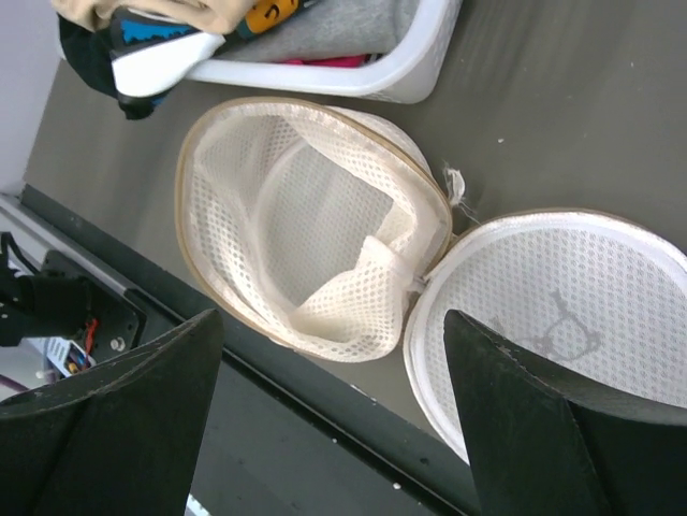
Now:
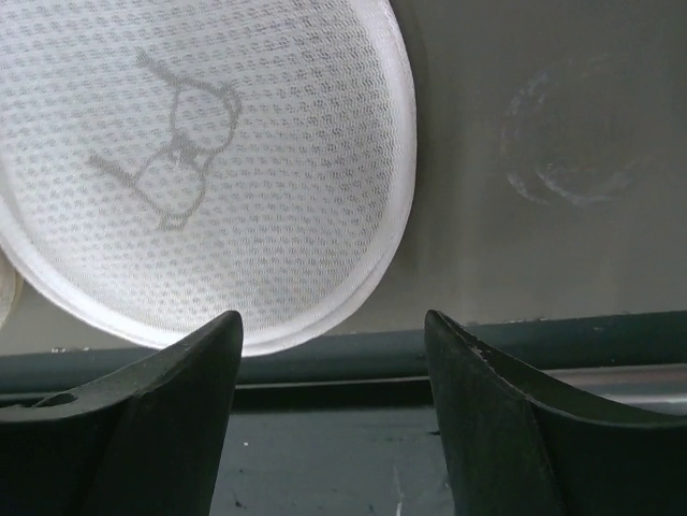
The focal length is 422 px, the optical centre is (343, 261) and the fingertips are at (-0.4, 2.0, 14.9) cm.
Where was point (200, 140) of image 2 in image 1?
[557, 347]
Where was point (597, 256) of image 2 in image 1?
out of view
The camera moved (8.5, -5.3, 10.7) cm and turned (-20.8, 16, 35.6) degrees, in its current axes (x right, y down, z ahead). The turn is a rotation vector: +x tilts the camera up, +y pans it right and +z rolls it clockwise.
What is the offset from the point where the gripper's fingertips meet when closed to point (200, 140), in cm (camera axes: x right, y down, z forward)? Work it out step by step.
In image 1: (557, 347)
Lens distortion: small
With the camera's turn undone = (557, 347) rotated by (20.8, -16, -35.6) degrees = (399, 101)
Parallax in x = 399 − 200 = 199 px
Pixels from centre = 399 − 343 = 56 px
Depth = (focal length × move right − pixels from centre × move ahead) ÷ parallax = (422 × 8.5 − 56 × 10.7) ÷ 199 = (3587 − 599.2) ÷ 199 = 2987.8 ÷ 199 = 15.0 cm
Right of the camera = (x − centre x) × depth ÷ focal length = (200 − 343) × 15.0 ÷ 422 = -5.1 cm
Down from the camera = (y − centre y) × depth ÷ focal length = (140 − 261) × 15.0 ÷ 422 = -4.3 cm
Offset = (right, down, depth) − fingertips = (-5.1, -4.3, 15.0) − (-0.4, 2.0, 14.9) = (-4.7, -6.3, 0.1) cm
If I closed now, would that point be between the fingertips? no
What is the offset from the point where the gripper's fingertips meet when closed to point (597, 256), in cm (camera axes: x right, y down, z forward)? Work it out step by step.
In image 1: out of view, so can't triangulate
Estimated depth ≈ 14.7 cm
Right of the camera ≈ 9.0 cm
Down from the camera ≈ -0.2 cm
Offset = (right, down, depth) − fingertips = (9.0, -0.2, 14.7) − (-0.4, 2.0, 14.9) = (9.4, -2.2, -0.2) cm
If I closed now, would that point be between the fingertips? no
